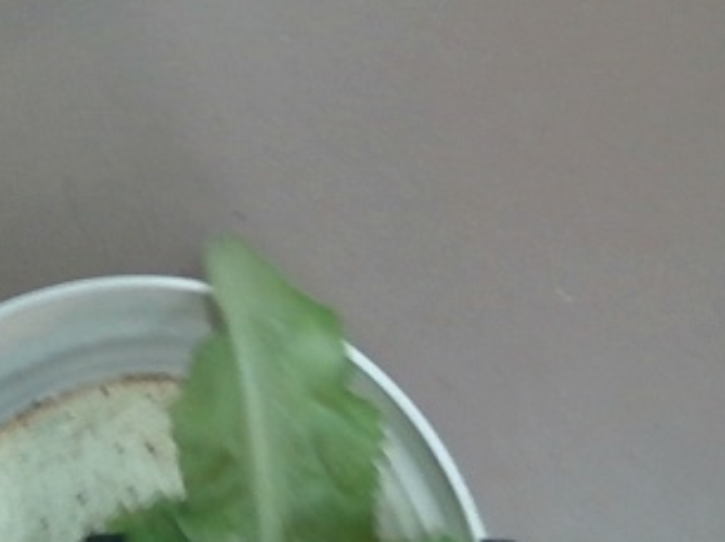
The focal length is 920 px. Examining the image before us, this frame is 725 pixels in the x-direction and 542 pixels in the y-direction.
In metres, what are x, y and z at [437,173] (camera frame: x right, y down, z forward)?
(0.024, -0.032, 0.299)

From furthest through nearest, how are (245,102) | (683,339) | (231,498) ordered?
1. (245,102)
2. (683,339)
3. (231,498)

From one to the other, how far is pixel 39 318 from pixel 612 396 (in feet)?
0.563

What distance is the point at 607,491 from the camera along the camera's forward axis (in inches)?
10.75

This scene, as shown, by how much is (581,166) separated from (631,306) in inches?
1.92

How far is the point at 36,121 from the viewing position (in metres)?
0.304

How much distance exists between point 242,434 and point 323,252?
0.072m

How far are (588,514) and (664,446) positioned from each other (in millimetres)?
31

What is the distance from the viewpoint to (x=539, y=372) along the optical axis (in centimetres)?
28.2

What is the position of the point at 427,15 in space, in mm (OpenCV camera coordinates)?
(23, -88, 315)

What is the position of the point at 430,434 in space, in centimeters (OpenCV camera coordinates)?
(1.9, 4.5, 25.6)

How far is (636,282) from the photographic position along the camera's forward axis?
0.950ft

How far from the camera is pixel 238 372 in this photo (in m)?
0.248

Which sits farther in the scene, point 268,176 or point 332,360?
point 268,176

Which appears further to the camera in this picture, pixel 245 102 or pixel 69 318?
pixel 245 102

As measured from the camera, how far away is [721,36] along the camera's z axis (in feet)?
1.025

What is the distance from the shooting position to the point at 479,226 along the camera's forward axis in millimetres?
295

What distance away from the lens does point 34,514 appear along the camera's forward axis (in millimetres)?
254

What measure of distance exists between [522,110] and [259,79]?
8.9 cm

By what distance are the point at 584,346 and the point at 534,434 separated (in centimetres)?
3.2

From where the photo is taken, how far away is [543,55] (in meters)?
0.311

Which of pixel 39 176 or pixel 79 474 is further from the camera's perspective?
pixel 39 176

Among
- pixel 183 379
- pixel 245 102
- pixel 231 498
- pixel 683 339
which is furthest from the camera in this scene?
pixel 245 102
